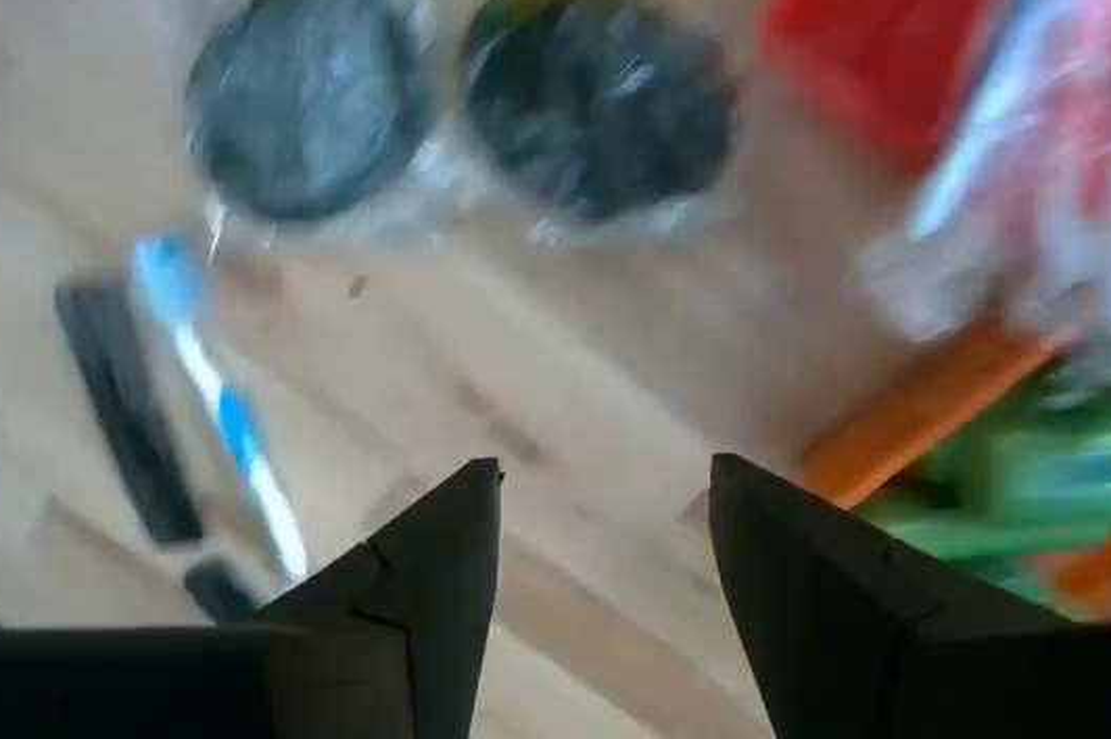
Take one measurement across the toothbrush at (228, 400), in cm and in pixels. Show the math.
True size ≈ 15.1 cm
Edges: (148, 239), (308, 558)
Apparent size = sqrt((308 - 148)^2 + (558 - 239)^2) = 357 px
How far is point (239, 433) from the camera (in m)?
0.280
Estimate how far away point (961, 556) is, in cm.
23.7
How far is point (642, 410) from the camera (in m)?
0.267
